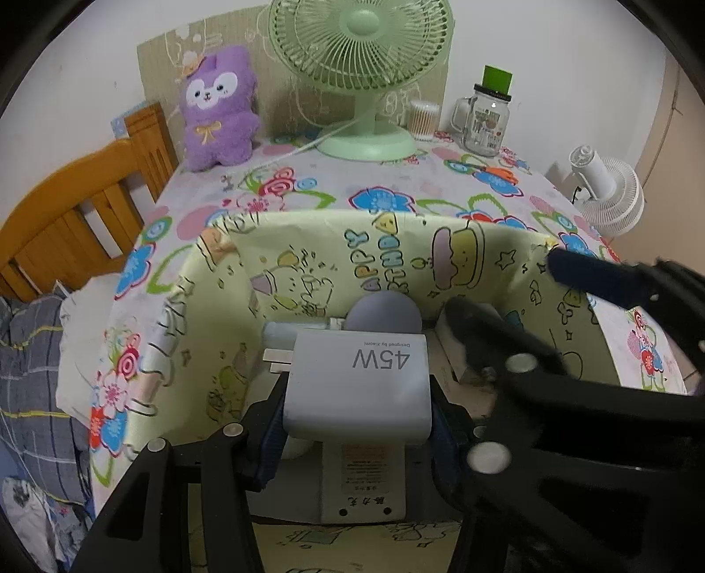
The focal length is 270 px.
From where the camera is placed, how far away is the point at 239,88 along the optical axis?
281 mm

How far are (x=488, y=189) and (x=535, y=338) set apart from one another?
356 mm

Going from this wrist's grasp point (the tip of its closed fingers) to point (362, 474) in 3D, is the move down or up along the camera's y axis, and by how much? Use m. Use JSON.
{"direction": "down", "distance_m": 0.049}

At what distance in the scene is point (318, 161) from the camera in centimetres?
35.6

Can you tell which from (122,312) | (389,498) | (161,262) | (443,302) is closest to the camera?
(389,498)

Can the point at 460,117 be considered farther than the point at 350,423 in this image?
Yes

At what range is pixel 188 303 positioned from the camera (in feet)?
0.321

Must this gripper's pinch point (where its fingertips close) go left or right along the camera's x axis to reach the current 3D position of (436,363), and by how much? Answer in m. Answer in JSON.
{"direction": "right", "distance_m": 0.047}

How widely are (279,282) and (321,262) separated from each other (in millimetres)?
30

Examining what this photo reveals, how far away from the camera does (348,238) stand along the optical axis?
12.7 centimetres

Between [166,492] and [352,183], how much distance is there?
1.135 ft

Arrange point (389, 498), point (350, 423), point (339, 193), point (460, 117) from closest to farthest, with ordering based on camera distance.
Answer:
1. point (350, 423)
2. point (389, 498)
3. point (339, 193)
4. point (460, 117)

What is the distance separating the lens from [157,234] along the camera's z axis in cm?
26.3

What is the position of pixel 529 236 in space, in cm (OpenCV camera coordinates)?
(9.6, -4.0, 12.4)

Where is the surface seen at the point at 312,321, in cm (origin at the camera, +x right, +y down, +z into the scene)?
(-2.9, 0.9, 17.8)

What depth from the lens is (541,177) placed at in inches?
15.82

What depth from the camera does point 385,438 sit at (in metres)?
0.092

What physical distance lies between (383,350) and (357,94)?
33.3 centimetres

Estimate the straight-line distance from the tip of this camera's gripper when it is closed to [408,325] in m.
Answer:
0.044

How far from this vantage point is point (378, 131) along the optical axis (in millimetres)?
386

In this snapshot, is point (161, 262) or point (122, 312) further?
point (161, 262)

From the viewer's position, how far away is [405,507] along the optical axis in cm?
11.1

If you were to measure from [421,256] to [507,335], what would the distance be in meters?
0.075

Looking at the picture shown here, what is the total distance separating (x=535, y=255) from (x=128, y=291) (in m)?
0.354

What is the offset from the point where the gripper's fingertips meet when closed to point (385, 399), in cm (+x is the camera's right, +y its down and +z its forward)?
(1.1, -0.1, -3.5)

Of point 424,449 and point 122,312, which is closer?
point 424,449

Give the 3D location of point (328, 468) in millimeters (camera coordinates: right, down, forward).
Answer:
(-13, 79, 117)
